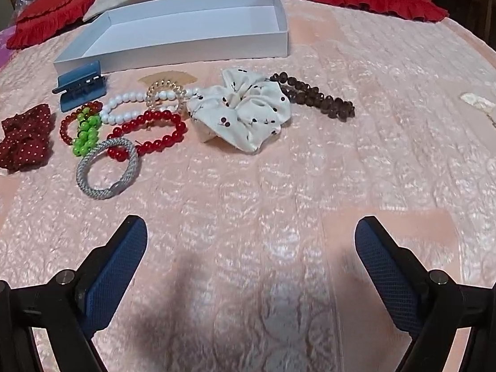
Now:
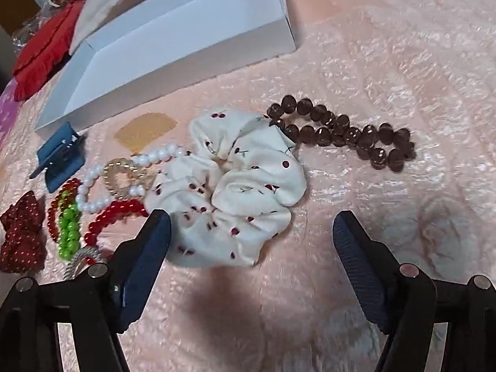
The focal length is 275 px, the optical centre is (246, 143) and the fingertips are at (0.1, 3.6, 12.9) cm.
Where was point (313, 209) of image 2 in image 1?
[293, 131]
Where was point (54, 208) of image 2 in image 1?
[68, 120]
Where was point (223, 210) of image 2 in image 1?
[242, 114]
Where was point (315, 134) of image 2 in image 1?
[296, 96]
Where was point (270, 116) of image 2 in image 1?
[272, 80]
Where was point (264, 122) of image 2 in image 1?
[269, 80]
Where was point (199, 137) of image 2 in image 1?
[228, 79]
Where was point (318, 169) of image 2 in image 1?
[296, 113]
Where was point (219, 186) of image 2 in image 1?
[242, 102]
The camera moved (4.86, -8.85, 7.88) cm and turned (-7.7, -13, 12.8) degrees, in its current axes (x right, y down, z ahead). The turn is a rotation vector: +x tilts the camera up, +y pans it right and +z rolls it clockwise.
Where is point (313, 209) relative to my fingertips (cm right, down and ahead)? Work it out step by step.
Match in image 1: (293, 131)
Lens distortion: small
Corrected for the turn = (293, 131) rotated by (7.7, 13, -12.8) degrees = (353, 73)
Parallax in y = 73 - 209 = -136 px
Pixels from centre = 73 - 143 = -70 px
Depth = (focal length · move down - pixels from centre · move ahead) / parallax = (275 · (-8.85) - (-70) · 7.88) / (-136) = (-2433.75 - (-551.6)) / (-136) = -1882.15 / (-136) = 13.8 cm
Right of the camera ≈ 3.5 cm
Down from the camera ≈ 3.4 cm
Offset = (right, down, depth) - fingertips = (3.5, 3.4, 13.8) - (0.1, 3.6, 12.9) = (3.4, -0.2, 0.9) cm
If I closed now, would that point be between the fingertips? maybe
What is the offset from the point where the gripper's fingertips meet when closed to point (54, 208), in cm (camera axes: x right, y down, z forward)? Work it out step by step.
Match in image 1: (68, 120)
Lens distortion: too large to triangulate
Depth by eye ≈ 22.0 cm
Right of the camera ≈ -19.3 cm
Down from the camera ≈ 6.6 cm
Offset = (right, down, depth) - fingertips = (-19.3, 6.6, 22.0) - (0.1, 3.6, 12.9) = (-19.4, 3.0, 9.1) cm
If I closed now, would that point be between the fingertips? no
